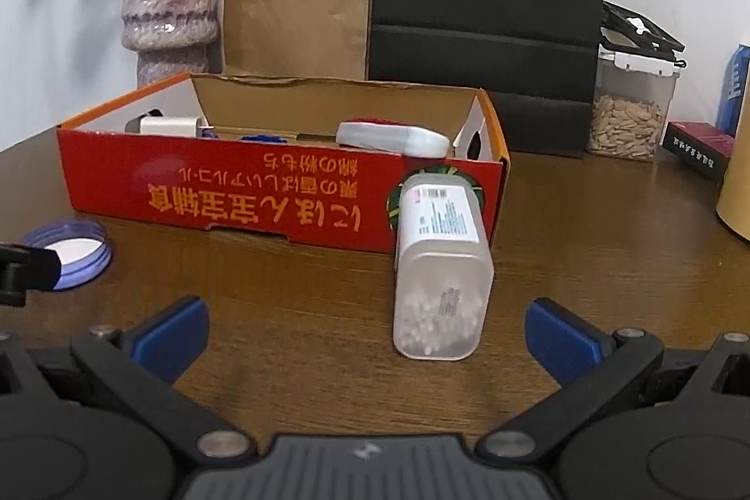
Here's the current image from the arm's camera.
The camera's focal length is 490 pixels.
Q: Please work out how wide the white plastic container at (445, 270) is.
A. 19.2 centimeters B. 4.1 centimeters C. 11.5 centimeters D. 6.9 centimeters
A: B
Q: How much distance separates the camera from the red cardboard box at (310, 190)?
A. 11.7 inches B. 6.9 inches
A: A
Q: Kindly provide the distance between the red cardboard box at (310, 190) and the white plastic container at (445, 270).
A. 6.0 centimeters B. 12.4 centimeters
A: B
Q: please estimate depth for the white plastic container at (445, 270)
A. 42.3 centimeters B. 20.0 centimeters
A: B
